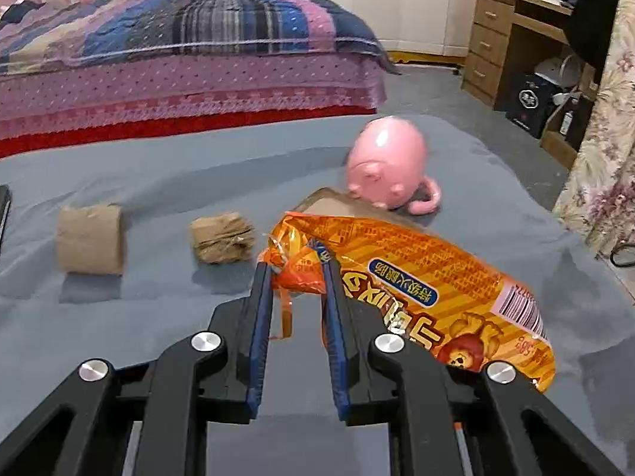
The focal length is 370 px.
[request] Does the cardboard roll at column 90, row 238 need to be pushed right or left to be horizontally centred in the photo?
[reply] Right.
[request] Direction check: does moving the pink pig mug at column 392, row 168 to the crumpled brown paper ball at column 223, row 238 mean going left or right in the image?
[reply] Left.
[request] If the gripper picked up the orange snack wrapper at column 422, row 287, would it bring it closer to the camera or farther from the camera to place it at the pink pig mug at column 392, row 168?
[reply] Farther.
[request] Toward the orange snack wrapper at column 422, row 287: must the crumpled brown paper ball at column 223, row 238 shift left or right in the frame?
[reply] Right.
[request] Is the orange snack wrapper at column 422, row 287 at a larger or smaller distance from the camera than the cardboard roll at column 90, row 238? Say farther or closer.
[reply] Closer.
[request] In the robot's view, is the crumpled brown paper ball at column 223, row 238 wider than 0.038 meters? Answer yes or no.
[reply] Yes.
